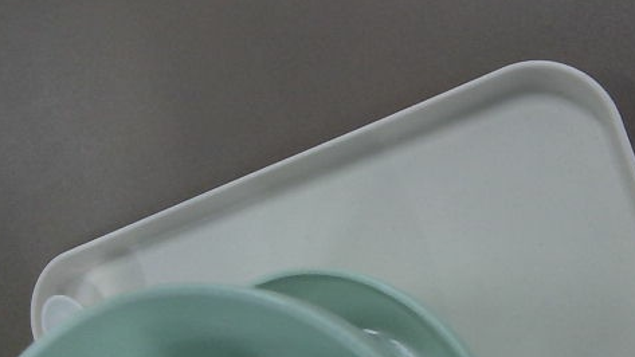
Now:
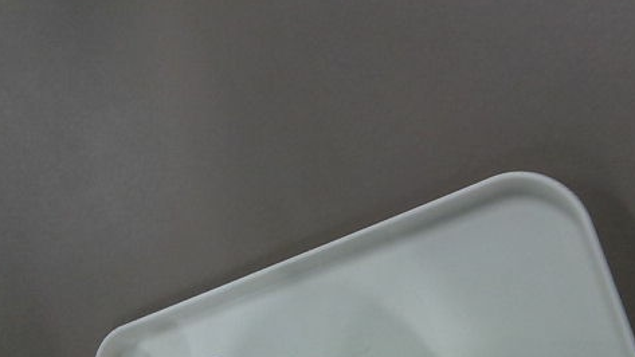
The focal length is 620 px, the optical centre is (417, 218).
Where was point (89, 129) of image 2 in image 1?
[36, 28]
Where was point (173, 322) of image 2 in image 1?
[127, 247]
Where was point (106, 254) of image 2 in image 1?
[52, 171]
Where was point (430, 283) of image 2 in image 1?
[429, 196]
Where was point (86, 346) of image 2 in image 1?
[25, 278]
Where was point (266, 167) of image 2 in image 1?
[240, 65]
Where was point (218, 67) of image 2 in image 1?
out of view
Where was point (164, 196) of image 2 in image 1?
[120, 103]
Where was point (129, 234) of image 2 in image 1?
[79, 147]
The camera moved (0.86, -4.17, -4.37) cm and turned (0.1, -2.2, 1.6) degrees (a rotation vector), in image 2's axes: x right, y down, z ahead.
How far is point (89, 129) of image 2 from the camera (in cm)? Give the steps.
In image 1: (36, 28)
Lens distortion: small
With the camera's turn undone = (36, 28) rotated by (-0.1, 2.2, -1.6) degrees = (63, 44)
Parallax in y = 44 − 129 = -85 px
Pixels from centre = 44 − 218 = -174 px
Depth = (focal length × move down − pixels from centre × move ahead) ÷ parallax = (620 × (-4.17) − (-174) × (-4.37)) ÷ (-85) = (-2585.4 − 760.38) ÷ (-85) = -3345.78 ÷ (-85) = 39.4 cm
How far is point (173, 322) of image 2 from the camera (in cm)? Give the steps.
In image 1: (127, 247)
Lens distortion: small
With the camera's turn undone = (127, 247) rotated by (-0.1, 2.2, -1.6) degrees = (156, 255)
Parallax in y = 255 − 322 = -67 px
Pixels from centre = 255 − 218 = 37 px
Depth = (focal length × move down − pixels from centre × move ahead) ÷ parallax = (620 × (-4.17) − 37 × (-4.37)) ÷ (-67) = (-2585.4 − (-161.69)) ÷ (-67) = -2423.71 ÷ (-67) = 36.2 cm
